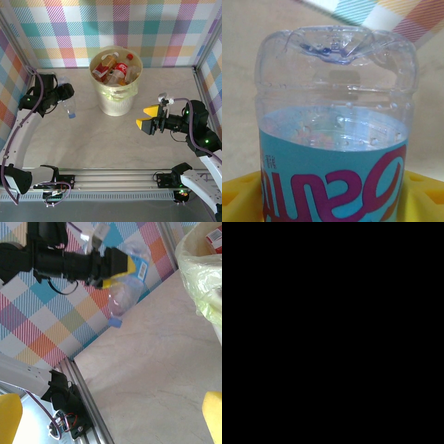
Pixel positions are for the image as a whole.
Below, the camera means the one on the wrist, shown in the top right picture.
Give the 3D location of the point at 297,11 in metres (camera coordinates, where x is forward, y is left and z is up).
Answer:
(0.452, 0.089, 0.251)

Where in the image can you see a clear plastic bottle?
[335,115]

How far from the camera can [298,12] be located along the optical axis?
452 mm

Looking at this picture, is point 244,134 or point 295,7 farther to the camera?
point 295,7

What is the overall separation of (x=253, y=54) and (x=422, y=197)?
1.295ft

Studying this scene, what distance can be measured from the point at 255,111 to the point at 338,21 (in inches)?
13.19

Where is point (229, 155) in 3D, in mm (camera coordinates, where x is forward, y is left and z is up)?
(304, 177, -76)

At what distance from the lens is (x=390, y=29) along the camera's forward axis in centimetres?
52.7

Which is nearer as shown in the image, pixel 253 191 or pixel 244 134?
pixel 253 191

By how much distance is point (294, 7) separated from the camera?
45.2cm

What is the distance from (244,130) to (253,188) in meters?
0.28

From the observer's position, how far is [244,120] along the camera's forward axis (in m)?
0.33

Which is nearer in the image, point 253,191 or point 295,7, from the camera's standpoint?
point 253,191

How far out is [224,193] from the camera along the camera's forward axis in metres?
0.07

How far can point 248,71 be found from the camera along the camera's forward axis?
1.176 ft

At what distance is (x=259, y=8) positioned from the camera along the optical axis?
0.41 meters

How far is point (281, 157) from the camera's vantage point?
0.220 feet

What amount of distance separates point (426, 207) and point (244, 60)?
39.1 centimetres
